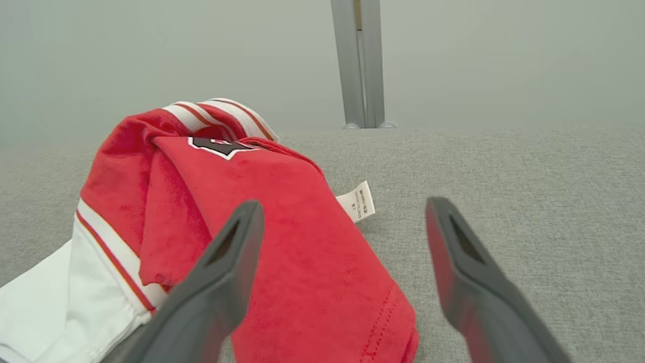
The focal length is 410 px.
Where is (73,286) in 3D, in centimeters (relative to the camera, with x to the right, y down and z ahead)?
(-15.3, 6.4, 24.8)

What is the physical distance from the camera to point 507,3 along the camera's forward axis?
602 millimetres

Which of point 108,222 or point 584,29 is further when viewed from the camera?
point 584,29

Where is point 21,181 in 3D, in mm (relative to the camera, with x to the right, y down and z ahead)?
(-327, -1, 436)

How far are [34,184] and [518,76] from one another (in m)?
0.686

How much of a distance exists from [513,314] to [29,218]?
413mm

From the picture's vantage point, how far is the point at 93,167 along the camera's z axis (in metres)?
0.270

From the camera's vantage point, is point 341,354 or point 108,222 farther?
point 108,222

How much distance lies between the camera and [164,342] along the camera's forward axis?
6.8 centimetres

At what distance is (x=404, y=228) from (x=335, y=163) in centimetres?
11.4

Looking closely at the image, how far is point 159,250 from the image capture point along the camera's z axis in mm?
229

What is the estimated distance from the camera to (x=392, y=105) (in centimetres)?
73.3

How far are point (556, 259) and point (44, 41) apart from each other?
38.53 inches

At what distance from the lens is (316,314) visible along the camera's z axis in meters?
0.205

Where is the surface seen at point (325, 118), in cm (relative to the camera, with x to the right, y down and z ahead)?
(0.4, -12.1, 77.3)

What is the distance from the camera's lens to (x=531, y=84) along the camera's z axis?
655 millimetres

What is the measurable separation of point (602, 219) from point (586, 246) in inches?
1.32

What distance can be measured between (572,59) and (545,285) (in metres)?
0.537

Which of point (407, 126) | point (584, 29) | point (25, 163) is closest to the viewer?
point (25, 163)

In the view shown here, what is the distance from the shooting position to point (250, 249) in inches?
3.76

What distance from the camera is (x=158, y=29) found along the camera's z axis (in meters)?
0.753

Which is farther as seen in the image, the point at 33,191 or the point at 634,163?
the point at 33,191

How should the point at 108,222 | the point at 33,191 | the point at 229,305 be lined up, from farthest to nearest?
the point at 33,191 → the point at 108,222 → the point at 229,305
